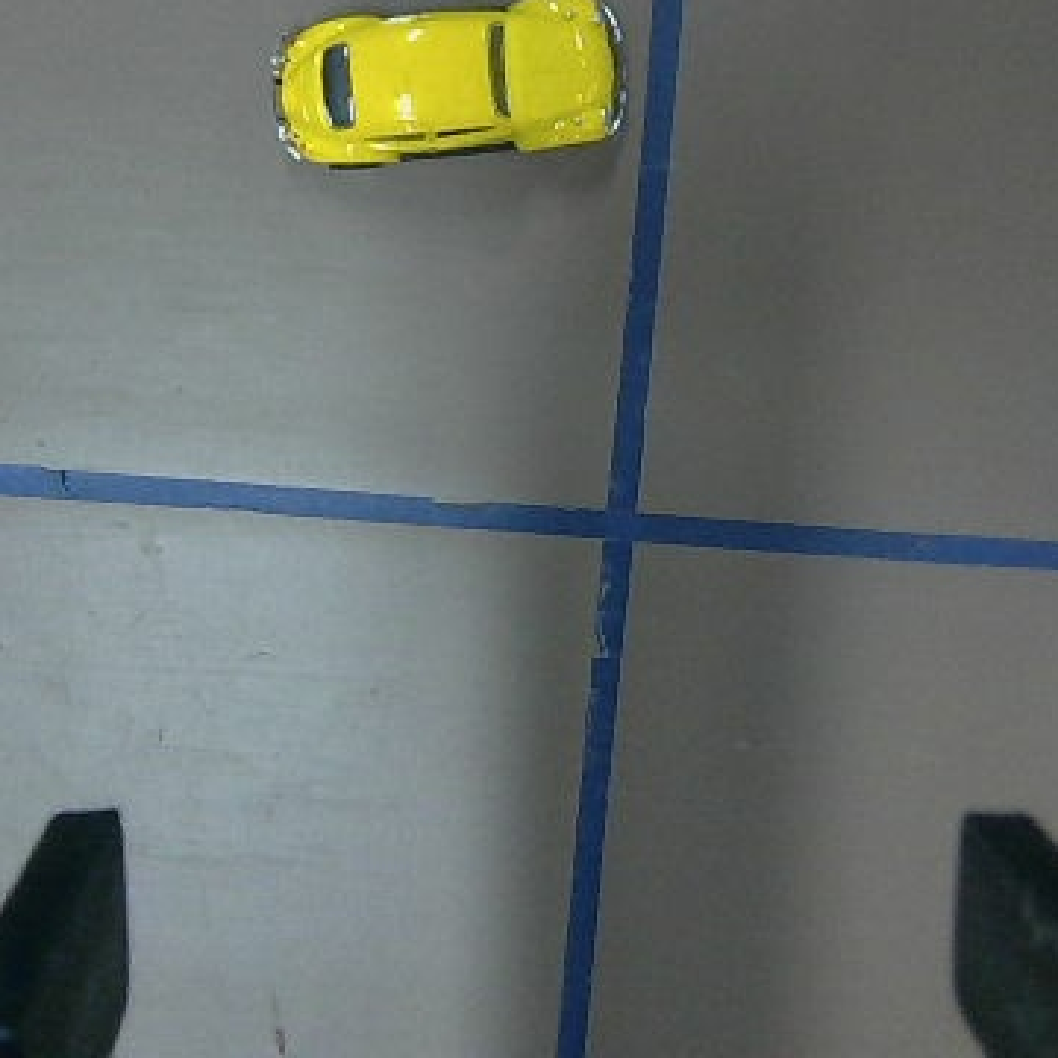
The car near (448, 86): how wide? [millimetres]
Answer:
44 mm.
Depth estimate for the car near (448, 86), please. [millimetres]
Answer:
423 mm.
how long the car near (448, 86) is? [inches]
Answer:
4.3 in.
